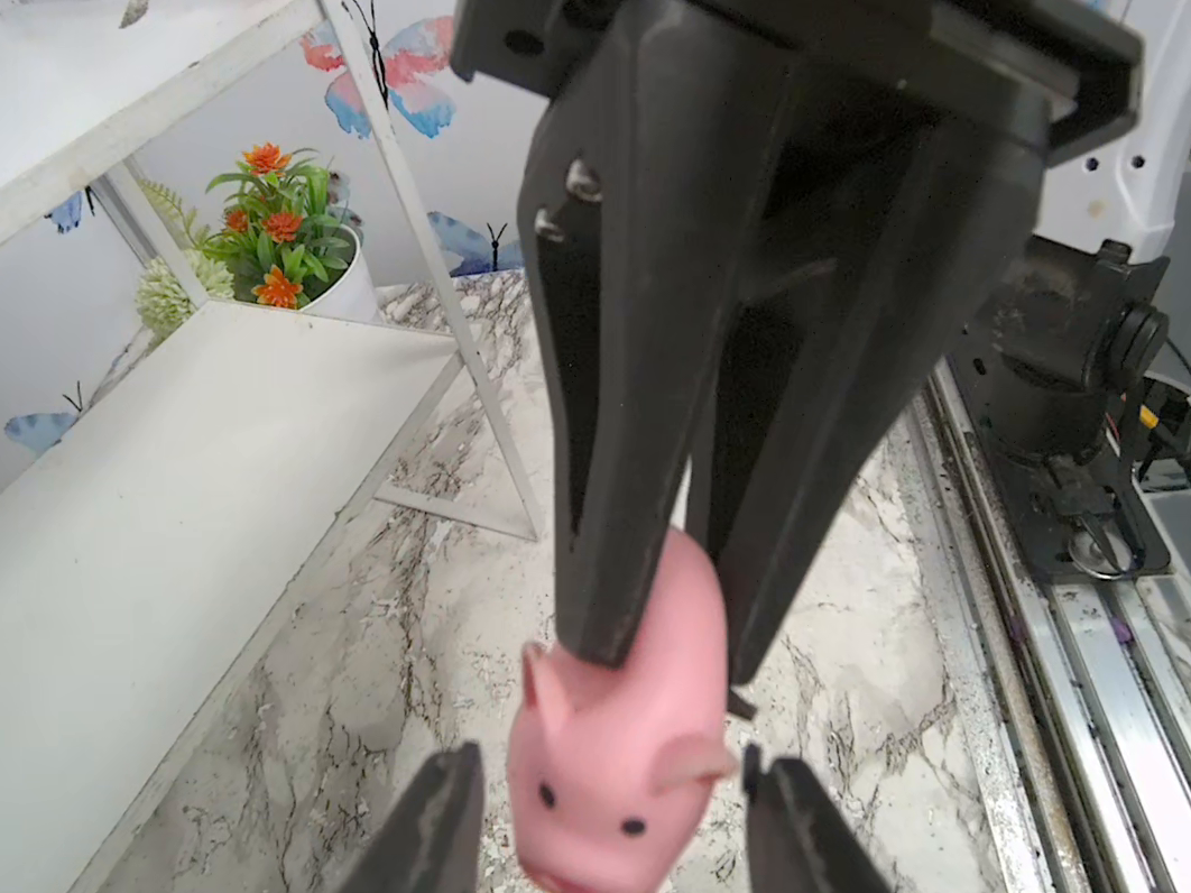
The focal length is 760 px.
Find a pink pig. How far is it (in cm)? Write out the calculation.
Position in the image: (615, 743)
Edges: (511, 730), (723, 716)
Apparent size = sqrt((723 - 511)^2 + (730 - 716)^2) = 212 px
Real size: about 2.5 cm
Distance = focal length * real size / apparent size = 760 * 2.5 / 212 = 9.0 cm
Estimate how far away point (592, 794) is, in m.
0.082
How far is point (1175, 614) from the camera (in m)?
0.391
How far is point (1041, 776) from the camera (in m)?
0.364
